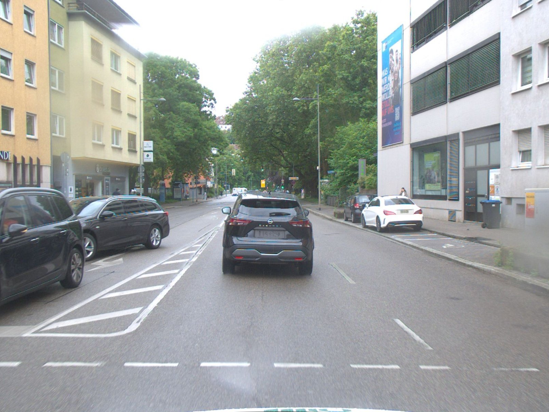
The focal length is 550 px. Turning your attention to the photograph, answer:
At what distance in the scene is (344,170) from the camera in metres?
49.1

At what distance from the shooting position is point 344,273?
12.3m

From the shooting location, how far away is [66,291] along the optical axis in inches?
360

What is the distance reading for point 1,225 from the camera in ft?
25.8

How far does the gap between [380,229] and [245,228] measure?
44.5ft

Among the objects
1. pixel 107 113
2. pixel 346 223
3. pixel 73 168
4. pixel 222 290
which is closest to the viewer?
pixel 222 290

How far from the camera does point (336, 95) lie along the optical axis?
2369 inches

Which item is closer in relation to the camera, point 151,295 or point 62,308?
point 62,308

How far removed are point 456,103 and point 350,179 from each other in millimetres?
24403

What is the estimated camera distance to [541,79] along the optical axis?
19.4 m

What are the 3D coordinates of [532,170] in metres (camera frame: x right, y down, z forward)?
(9.30, -1.22, 19.92)

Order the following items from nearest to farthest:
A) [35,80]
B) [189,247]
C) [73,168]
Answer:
1. [189,247]
2. [35,80]
3. [73,168]

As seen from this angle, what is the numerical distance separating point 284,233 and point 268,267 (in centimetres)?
67

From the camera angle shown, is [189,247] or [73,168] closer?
[189,247]

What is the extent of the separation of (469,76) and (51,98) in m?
25.3

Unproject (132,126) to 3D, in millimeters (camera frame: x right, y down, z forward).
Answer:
(-12172, -6510, 47725)

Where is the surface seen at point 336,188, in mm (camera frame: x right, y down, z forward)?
(6380, -1748, 57243)

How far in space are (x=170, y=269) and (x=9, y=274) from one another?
5618 millimetres

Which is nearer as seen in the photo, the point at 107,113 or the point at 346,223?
the point at 346,223

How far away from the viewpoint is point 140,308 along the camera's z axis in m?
8.36

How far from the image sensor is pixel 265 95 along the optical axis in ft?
228

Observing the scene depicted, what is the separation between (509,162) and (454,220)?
5289 millimetres

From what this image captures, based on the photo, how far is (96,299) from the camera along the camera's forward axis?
30.0 ft
